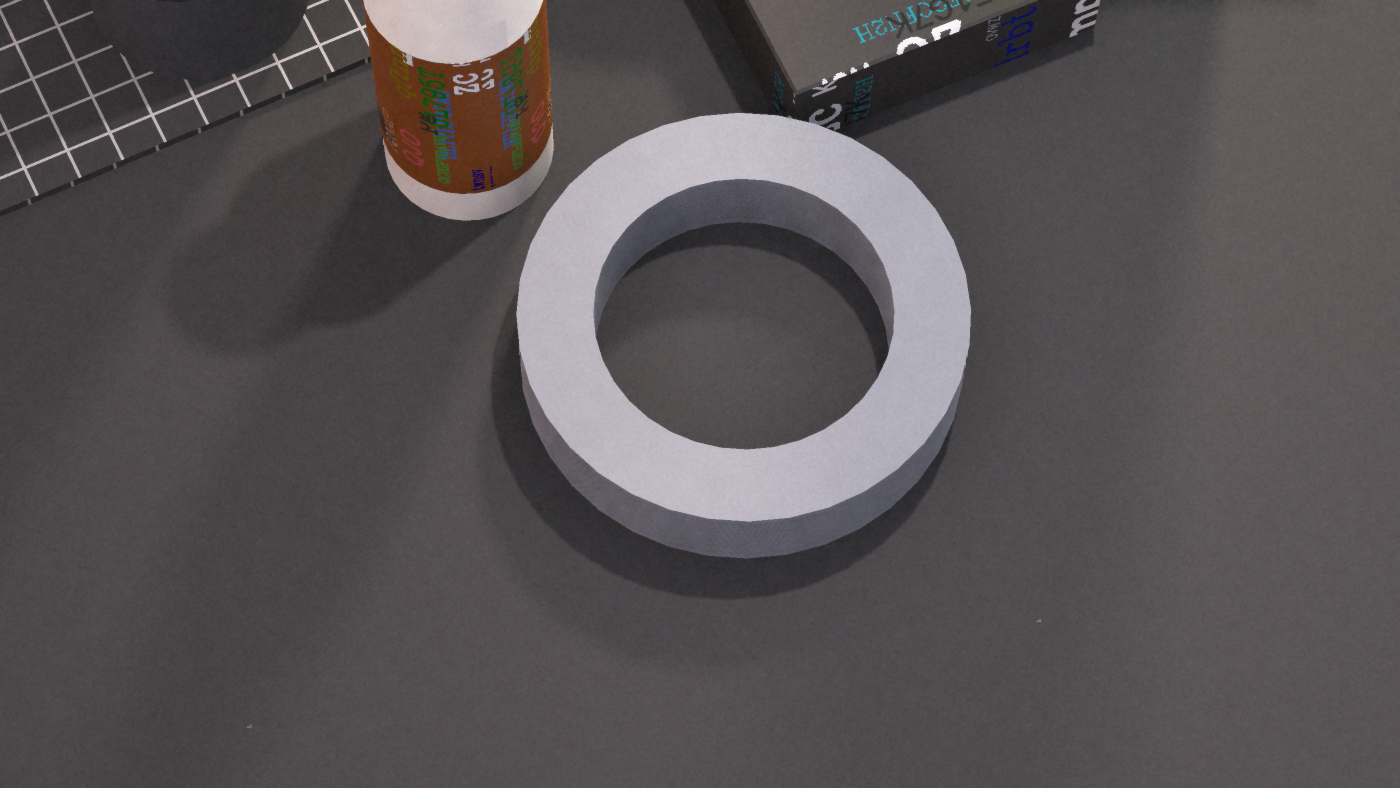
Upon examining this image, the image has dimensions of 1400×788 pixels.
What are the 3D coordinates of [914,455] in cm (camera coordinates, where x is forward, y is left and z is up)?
(88.5, -5.3, -1.5)

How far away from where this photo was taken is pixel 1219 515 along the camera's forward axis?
0.903 meters

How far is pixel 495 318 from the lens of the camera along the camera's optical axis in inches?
36.38

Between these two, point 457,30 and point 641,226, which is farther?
point 641,226

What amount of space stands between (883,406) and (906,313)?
0.027 meters

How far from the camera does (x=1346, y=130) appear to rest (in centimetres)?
95.0

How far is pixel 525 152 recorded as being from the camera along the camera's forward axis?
3.006 feet

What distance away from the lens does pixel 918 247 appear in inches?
35.71

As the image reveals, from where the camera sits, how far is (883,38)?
3.040 feet

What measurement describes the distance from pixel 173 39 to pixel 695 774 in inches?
9.35

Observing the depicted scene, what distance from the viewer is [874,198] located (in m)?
0.913

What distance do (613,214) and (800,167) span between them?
0.164 feet

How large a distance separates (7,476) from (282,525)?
72mm

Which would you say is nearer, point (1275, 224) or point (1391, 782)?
point (1391, 782)

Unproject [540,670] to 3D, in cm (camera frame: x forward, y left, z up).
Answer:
(88.4, 4.0, -6.9)

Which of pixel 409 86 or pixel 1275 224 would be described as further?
pixel 1275 224

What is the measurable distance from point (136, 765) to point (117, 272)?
0.136 m

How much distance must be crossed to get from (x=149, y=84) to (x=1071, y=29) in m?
0.247

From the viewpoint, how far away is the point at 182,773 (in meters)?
0.871

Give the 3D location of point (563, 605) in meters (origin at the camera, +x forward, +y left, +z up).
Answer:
(0.891, 0.034, -0.053)

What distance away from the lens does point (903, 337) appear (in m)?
0.896
